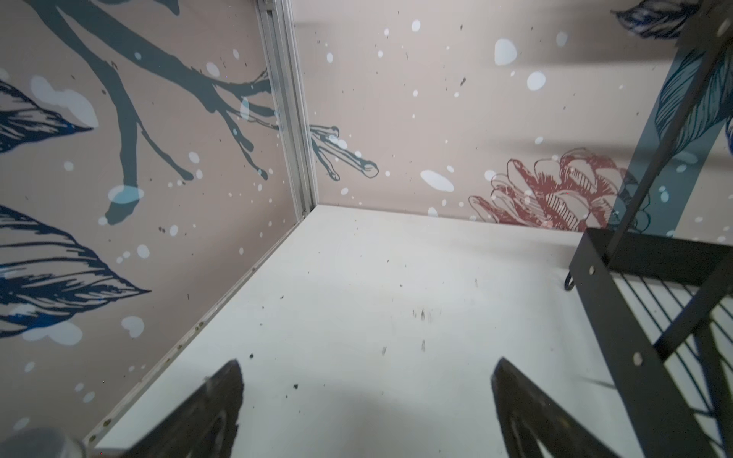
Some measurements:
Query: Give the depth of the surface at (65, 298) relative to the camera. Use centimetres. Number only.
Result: 23
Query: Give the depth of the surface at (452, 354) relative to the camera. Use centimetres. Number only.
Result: 25
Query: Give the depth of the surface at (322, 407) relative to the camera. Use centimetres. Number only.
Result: 22
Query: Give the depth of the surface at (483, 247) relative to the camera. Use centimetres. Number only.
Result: 39
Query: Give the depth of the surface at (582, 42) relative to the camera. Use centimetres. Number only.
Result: 35
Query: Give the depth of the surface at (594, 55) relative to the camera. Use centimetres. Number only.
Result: 35
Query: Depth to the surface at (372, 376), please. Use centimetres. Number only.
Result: 24
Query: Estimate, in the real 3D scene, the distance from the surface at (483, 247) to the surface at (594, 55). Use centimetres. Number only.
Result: 28
